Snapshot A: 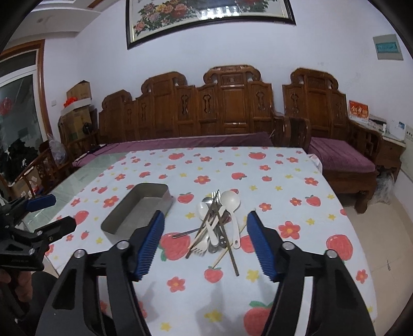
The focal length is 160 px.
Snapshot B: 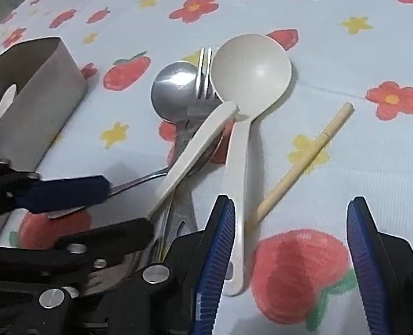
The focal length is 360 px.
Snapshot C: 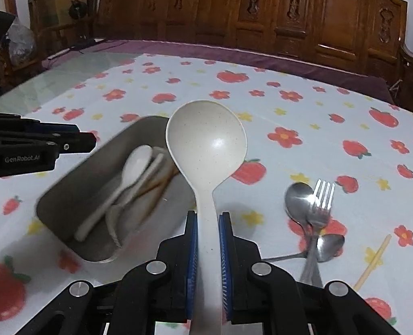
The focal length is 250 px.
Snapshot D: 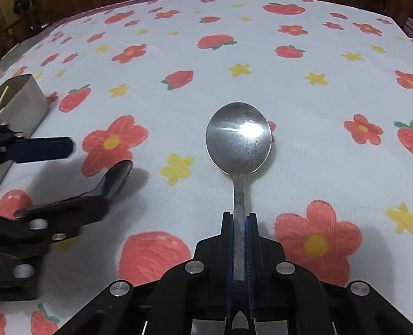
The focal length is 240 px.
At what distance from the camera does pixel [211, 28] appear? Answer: 0.324 m
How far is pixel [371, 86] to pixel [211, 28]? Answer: 0.246 m
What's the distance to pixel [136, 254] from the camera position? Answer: 0.140 m
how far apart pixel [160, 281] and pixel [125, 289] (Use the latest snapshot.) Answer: 0.013 m
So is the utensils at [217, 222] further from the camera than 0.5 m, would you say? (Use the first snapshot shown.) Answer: No
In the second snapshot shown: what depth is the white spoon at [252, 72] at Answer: 0.232 m
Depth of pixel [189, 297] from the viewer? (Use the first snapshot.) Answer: 0.216 m
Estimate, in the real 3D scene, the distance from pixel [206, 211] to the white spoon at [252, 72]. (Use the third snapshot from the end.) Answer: 0.099 m
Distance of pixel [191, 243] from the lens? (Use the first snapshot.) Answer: 0.319 m
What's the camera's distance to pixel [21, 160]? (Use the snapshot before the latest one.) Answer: 0.121 m
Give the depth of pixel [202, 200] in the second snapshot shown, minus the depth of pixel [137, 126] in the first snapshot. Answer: -1.402 m
